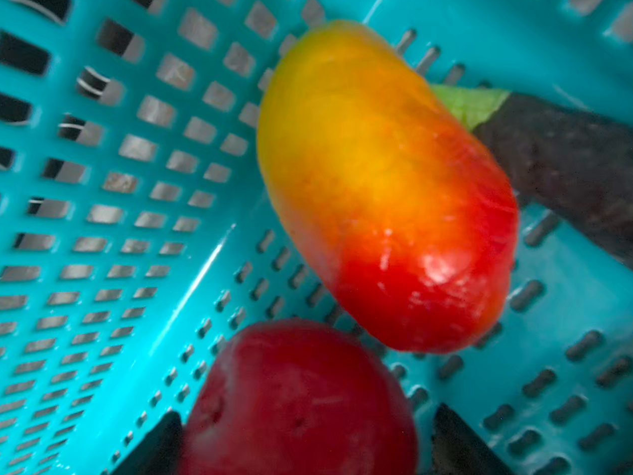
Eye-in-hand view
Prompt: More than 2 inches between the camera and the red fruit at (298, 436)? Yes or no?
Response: yes

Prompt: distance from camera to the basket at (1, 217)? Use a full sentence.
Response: Measured from the camera, the basket at (1, 217) is 3.0 inches away.

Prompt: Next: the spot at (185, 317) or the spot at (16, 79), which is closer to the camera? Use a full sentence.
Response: Weighing the spot at (185, 317) against the spot at (16, 79) for camera distance, the nearer is the spot at (16, 79).

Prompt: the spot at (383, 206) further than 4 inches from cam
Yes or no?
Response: no

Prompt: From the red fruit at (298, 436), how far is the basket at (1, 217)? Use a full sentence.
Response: A string stretched from the red fruit at (298, 436) to the basket at (1, 217) would measure 3.2 inches.

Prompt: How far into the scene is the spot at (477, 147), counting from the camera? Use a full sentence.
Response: The spot at (477, 147) sits 2.8 inches from the camera.

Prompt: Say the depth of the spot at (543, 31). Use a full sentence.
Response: In this image, the depth of the spot at (543, 31) is roughly 3.3 inches.

